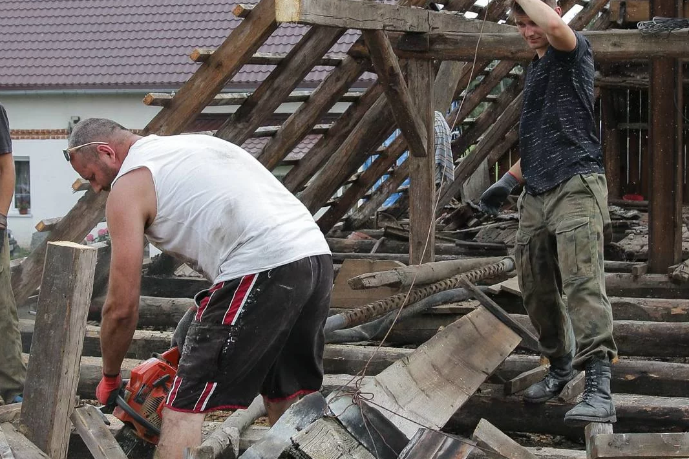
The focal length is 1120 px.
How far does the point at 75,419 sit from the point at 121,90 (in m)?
15.0

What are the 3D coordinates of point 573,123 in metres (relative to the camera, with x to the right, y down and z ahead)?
(0.91, -0.42, 4.41)

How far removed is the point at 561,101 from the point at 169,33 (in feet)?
51.1

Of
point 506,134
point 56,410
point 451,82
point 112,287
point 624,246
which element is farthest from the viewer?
point 506,134

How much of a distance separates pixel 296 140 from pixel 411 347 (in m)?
2.33

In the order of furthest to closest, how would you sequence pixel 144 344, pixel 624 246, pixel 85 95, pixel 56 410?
1. pixel 85 95
2. pixel 624 246
3. pixel 144 344
4. pixel 56 410

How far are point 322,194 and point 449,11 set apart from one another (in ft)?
5.60

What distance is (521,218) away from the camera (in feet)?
15.2

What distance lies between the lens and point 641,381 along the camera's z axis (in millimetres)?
5114

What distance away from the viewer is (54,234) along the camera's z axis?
6713 millimetres

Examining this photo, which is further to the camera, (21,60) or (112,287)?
(21,60)

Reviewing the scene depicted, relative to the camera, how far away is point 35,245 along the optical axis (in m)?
7.42

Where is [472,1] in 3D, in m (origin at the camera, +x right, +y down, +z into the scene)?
(0.95, -1.68, 8.18)

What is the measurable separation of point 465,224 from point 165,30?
417 inches

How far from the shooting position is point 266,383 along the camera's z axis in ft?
12.3

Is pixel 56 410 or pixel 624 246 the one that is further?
pixel 624 246

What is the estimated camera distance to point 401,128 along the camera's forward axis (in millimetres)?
6637

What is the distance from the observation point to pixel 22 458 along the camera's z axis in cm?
414

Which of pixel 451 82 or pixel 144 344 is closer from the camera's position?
pixel 144 344

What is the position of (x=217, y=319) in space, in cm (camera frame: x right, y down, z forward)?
(-39, 27, 348)

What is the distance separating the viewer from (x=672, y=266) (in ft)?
22.2

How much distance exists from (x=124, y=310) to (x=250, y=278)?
0.43m

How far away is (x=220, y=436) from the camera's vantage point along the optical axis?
11.6ft
